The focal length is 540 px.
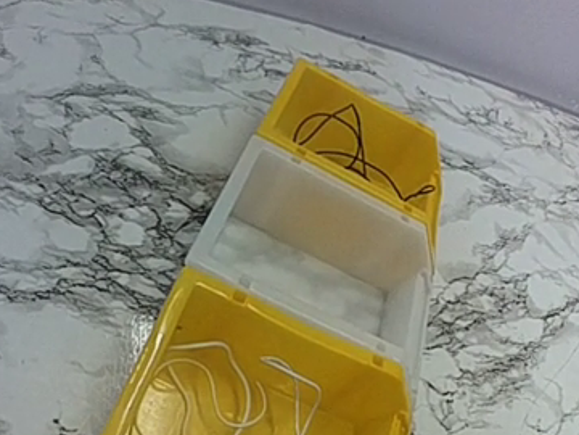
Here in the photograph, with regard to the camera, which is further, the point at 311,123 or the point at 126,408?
the point at 311,123

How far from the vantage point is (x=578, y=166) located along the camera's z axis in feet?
2.435

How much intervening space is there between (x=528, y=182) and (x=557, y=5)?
291 mm

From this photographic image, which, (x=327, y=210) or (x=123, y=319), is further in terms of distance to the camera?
(x=327, y=210)

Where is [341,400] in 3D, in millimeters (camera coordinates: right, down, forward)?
(33, 117, 334)

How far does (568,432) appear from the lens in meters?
0.430

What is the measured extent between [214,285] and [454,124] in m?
0.458

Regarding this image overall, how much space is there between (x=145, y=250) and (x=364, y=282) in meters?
0.176

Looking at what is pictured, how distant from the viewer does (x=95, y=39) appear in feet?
1.591

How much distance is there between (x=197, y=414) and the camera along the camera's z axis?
31.9cm

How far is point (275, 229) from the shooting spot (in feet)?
1.385

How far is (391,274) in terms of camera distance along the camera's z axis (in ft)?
1.385

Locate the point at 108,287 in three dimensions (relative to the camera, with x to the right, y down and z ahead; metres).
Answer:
(-0.121, 0.047, 0.349)

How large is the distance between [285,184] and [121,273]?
0.132 m

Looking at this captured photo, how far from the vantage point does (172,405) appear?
1.039 feet

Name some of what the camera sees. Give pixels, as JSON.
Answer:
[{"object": "black cable", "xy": [361, 142]}, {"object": "white cable", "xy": [242, 424]}]

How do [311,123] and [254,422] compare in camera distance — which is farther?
[311,123]

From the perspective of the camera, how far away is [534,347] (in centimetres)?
47.7
